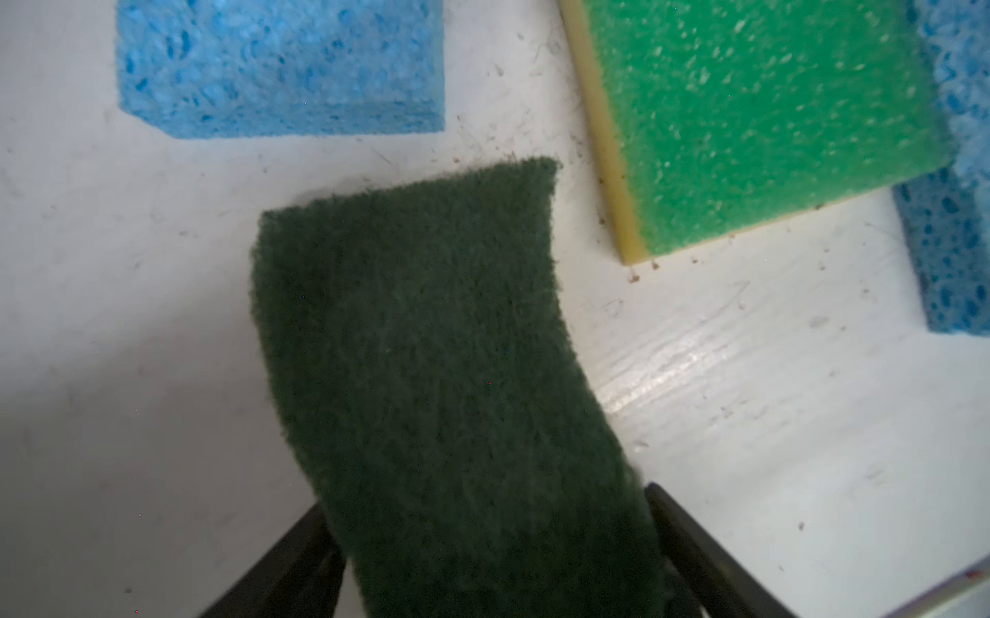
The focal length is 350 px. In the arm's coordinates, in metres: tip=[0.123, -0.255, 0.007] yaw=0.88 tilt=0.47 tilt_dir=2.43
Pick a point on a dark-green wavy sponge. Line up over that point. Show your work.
Dark-green wavy sponge: pixel (455, 445)
Where the gripper would land: (490, 502)
Error right in the picture ≈ -0.008 m
Error up in the picture ≈ 0.022 m
Picture right, in the arm's axes = (cos(yaw), sin(yaw)) = (cos(0.88), sin(0.88)) = (0.637, 0.771)
Picture up, in the arm's axes = (-sin(yaw), cos(yaw)) = (-0.771, 0.637)
Move = error right × picture right + error up × picture up = -0.008 × (0.637, 0.771) + 0.022 × (-0.771, 0.637) = (-0.022, 0.008) m
Goal = tip + move = (0.123, -0.255) + (-0.022, 0.008) = (0.101, -0.247) m
Distance to move = √((-0.022)² + 0.008²) = 0.023 m
Lined up to begin with (within 0.02 m)? 0.023 ≥ 0.02, so no
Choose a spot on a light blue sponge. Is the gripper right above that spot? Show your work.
Light blue sponge: pixel (225, 67)
Where the gripper would land: (490, 502)
Error right in the picture ≈ -0.063 m
Error up in the picture ≈ 0.103 m
Picture right, in the arm's axes = (cos(yaw), sin(yaw)) = (cos(0.88), sin(0.88)) = (0.637, 0.771)
Picture up, in the arm's axes = (-sin(yaw), cos(yaw)) = (-0.771, 0.637)
Move = error right × picture right + error up × picture up = -0.063 × (0.637, 0.771) + 0.103 × (-0.771, 0.637) = (-0.120, 0.017) m
Goal = tip + move = (0.123, -0.255) + (-0.120, 0.017) = (0.003, -0.238) m
Distance to move = √((-0.120)² + 0.017²) = 0.121 m
Lined up (within 0.02 m)? 0.121 ≥ 0.02, so no
